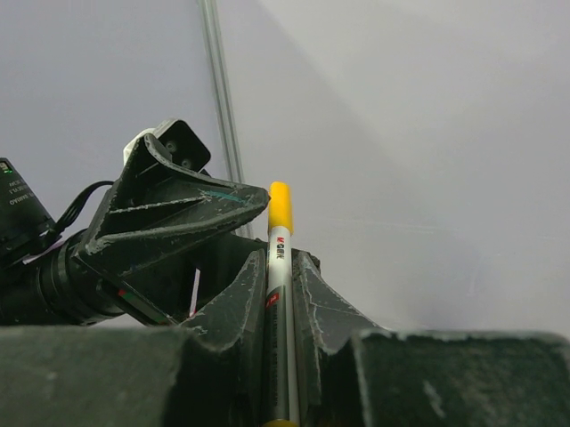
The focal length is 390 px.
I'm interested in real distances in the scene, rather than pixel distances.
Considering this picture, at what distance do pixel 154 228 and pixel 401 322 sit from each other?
75.1 centimetres

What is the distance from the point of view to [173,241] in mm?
170

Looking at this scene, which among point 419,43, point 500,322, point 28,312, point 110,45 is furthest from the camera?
point 110,45

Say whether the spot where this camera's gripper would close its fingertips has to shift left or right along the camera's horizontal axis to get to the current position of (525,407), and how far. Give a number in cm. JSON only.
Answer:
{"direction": "right", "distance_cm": 2.0}

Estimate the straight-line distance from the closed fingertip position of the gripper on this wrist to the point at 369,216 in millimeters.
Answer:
682

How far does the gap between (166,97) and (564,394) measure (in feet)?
2.96

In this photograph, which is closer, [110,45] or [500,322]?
[500,322]

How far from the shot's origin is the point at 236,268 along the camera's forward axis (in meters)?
0.20

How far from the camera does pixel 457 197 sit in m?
0.69

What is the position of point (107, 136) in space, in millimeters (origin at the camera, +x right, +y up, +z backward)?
(-349, 151, -753)

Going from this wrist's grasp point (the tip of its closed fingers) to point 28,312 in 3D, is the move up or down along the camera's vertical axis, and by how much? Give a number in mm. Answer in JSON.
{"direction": "down", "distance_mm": 44}

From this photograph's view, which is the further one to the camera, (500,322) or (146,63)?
(146,63)

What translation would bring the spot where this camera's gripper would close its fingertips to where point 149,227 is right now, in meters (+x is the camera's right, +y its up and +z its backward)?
(-0.065, 0.011, -0.038)

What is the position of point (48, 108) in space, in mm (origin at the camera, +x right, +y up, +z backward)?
(-415, 184, -671)

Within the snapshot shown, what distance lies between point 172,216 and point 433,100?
0.60 m

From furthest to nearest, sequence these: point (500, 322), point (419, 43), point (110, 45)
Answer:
point (110, 45)
point (500, 322)
point (419, 43)

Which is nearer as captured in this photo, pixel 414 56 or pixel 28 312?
pixel 28 312

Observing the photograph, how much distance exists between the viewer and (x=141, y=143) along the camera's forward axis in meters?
0.21

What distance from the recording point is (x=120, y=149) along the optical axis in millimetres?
776

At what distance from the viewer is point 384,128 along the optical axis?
2.411 ft

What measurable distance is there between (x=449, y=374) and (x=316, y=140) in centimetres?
82.5

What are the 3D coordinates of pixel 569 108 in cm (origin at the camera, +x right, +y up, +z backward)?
(41.1, 15.1, -55.2)

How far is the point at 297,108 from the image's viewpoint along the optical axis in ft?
2.78

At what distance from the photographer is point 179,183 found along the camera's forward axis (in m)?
0.20

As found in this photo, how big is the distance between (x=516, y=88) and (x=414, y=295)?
42.5cm

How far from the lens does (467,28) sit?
0.60m

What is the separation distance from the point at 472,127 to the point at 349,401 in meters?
0.70
